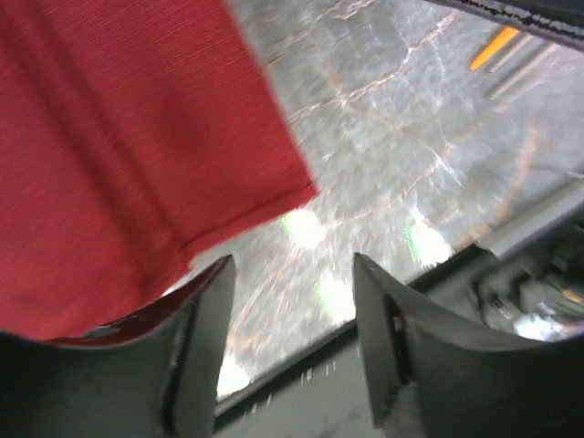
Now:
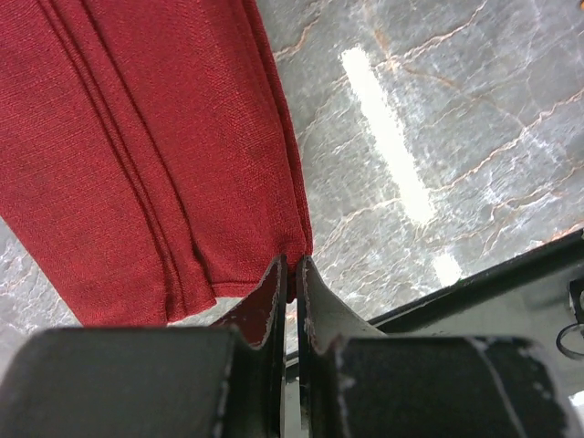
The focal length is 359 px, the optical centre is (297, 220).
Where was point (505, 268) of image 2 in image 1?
[429, 276]
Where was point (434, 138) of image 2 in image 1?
[374, 165]
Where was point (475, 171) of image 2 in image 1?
[406, 193]
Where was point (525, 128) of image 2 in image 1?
[439, 158]
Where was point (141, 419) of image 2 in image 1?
on the gripper
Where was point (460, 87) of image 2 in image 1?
[393, 123]
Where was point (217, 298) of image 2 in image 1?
hidden
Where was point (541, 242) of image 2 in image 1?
[453, 251]
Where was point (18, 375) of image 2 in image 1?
on the gripper
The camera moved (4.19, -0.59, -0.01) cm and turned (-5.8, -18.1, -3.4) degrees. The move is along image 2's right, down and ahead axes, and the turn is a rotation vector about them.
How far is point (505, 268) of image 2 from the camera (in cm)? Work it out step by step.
Match in image 1: (429, 276)
Lens distortion: small
Without the rotation = (429, 276) rotated by (5.8, 18.1, 3.4) degrees = (574, 259)
Disparity in x = 574 - 505 = 69 px
Pixels from centre = 574 - 297 = 277 px
Depth = (focal length × move right - pixels from centre × move ahead) / disparity = (359 × 4.19 - 277 × (-0.01)) / 69 = (1504.21 - (-2.77)) / 69 = 1506.98 / 69 = 21.8 cm
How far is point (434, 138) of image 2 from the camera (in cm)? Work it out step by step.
Match in image 1: (374, 165)
Lens distortion: small
Without the rotation = (374, 165) rotated by (5.8, 18.1, 3.4) degrees = (515, 126)
Disparity in x = 515 - 434 = 81 px
Pixels from centre = 515 - 297 = 218 px
Depth = (focal length × move right - pixels from centre × move ahead) / disparity = (359 × 4.19 - 218 × (-0.01)) / 81 = (1504.21 - (-2.18)) / 81 = 1506.39 / 81 = 18.6 cm
